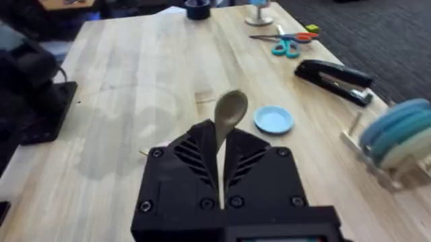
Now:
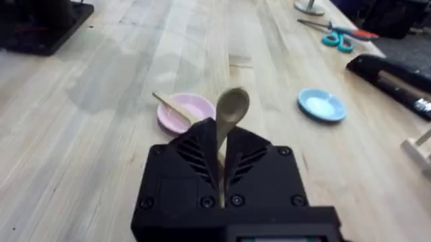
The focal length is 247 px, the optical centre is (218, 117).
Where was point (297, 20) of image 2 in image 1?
[249, 36]
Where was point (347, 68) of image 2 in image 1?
[294, 74]
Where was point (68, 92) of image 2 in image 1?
[77, 167]
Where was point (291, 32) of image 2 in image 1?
[244, 51]
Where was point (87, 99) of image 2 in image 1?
[93, 169]
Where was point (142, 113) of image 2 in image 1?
[135, 169]
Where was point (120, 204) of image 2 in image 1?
out of view
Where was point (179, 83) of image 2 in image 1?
[158, 133]
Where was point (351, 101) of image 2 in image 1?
[299, 107]
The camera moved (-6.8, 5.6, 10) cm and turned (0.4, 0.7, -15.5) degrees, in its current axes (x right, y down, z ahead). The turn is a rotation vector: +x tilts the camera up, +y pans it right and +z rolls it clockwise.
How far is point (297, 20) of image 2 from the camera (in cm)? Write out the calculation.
Same point in image 1: (249, 36)
Lens distortion: small
Corrected for the turn = (249, 36) rotated by (-0.4, -0.7, 15.5) degrees = (266, 49)
Disparity in x = 266 - 297 = -31 px
Pixels from centre = 266 - 218 = 48 px
Depth = (focal length · move right - pixels from centre · move ahead) / disparity = (247 · (-6.8) - 48 · 10) / (-31) = (-1679.6 - 480) / (-31) = -2159.6 / (-31) = 69.7 cm
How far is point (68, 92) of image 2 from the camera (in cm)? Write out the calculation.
Same point in image 1: (77, 167)
Lens distortion: small
Corrected for the turn = (77, 167) rotated by (-0.4, -0.7, 15.5) degrees = (64, 129)
Disparity in y = 129 - 92 = 37 px
Pixels from centre = 129 - 117 = 12 px
Depth = (focal length · move down - pixels from centre · move ahead) / disparity = (247 · 5.6 - 12 · 10) / 37 = (1383.2 - 120) / 37 = 1263.2 / 37 = 34.1 cm
